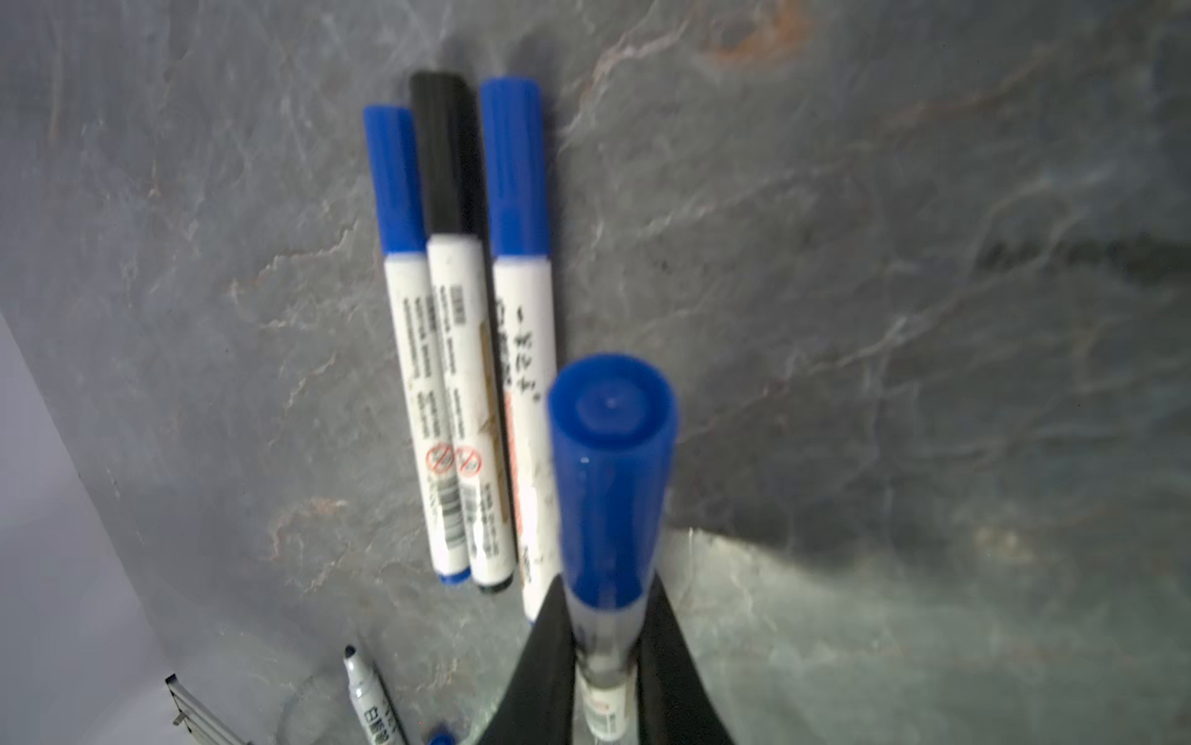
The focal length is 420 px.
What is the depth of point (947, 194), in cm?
6.7
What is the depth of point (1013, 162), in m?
0.06
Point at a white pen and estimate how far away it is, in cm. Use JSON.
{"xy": [510, 97], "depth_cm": 8.6}
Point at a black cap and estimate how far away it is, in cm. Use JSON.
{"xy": [440, 97], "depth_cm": 9.5}
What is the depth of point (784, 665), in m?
0.10
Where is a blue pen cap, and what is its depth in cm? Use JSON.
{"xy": [386, 120], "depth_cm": 10.5}
